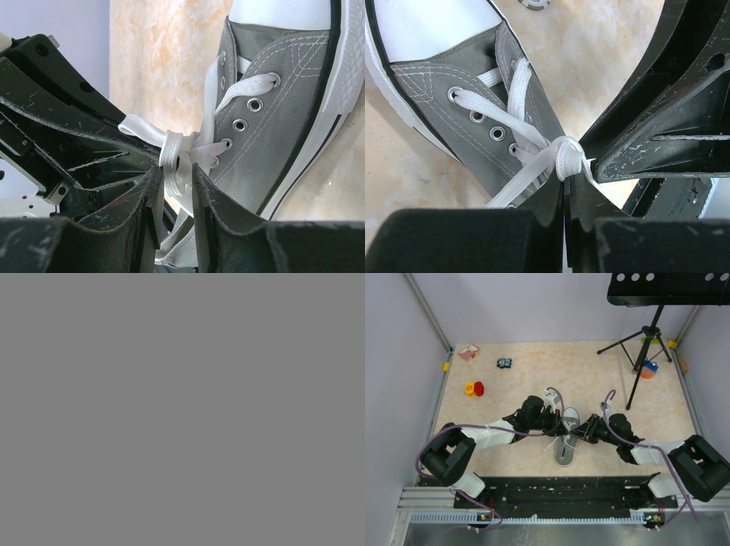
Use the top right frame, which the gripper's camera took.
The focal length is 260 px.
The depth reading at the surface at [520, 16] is 211 mm.
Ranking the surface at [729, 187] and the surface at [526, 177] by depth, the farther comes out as the surface at [729, 187].
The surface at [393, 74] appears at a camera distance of 138 mm.
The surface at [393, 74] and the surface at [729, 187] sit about 543 mm from each other.
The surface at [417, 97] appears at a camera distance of 140 mm.
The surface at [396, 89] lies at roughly 142 mm from the camera.
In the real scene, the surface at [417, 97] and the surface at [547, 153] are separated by 74 mm, point to point.
